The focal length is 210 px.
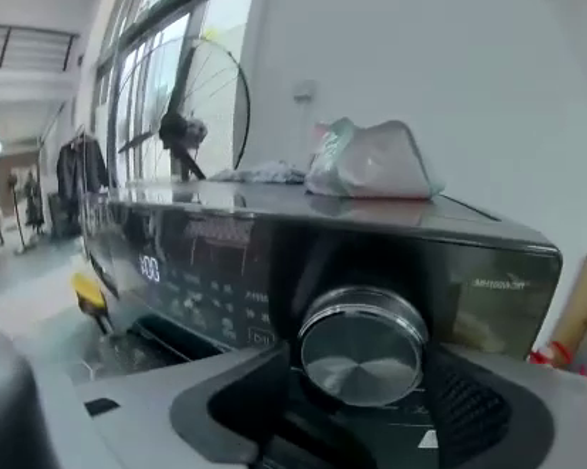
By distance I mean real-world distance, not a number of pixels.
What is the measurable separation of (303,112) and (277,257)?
109.1cm

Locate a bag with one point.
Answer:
(367,161)

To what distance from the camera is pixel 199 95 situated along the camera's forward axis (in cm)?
123.5

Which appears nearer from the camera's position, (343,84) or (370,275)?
(370,275)

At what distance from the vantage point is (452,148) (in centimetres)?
72.4

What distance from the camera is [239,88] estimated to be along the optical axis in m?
1.096

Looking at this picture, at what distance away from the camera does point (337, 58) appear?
856mm

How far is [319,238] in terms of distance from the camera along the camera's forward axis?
90mm

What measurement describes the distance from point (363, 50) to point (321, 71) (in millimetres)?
218

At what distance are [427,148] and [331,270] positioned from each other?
3.175ft

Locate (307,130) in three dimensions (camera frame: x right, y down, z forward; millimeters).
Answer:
(52, -513, 1017)

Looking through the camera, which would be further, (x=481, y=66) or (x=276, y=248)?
(x=481, y=66)

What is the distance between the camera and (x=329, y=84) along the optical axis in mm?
909

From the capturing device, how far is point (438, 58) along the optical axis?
2.120 feet

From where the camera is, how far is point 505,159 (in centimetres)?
61.4

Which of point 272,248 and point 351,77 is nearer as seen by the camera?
point 272,248

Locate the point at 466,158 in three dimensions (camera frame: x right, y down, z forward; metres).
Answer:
(0.721, -0.348, 0.703)

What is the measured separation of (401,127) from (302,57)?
1084mm
